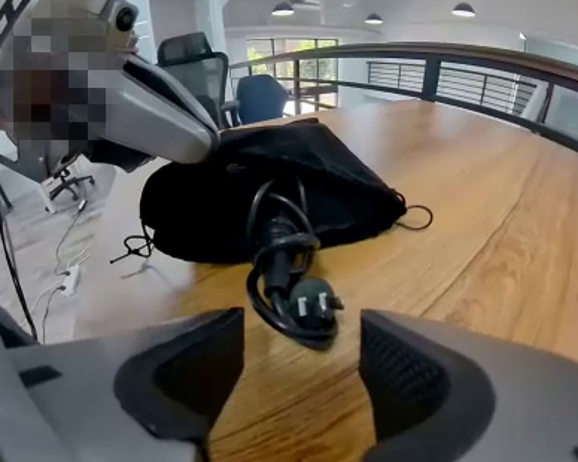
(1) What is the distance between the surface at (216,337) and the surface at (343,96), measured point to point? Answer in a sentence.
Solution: The 3D distance between the surface at (216,337) and the surface at (343,96) comes to 739.1 centimeters.
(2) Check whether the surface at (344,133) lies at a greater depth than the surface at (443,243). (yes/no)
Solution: yes
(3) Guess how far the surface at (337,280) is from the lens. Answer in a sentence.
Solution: The z-distance from the camera to the surface at (337,280) is 16.2 centimeters.
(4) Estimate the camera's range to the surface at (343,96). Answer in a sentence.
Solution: The distance between the camera and the surface at (343,96) comes out to 597.0 centimeters.
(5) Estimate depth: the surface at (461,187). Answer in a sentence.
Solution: From the lens, the surface at (461,187) is about 23.6 centimeters away.
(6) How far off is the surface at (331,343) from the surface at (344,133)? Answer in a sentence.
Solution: The distance from the surface at (344,133) to the surface at (331,343) is 39.3 centimeters.
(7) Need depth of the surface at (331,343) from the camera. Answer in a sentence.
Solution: From the lens, the surface at (331,343) is about 12.8 centimeters away.
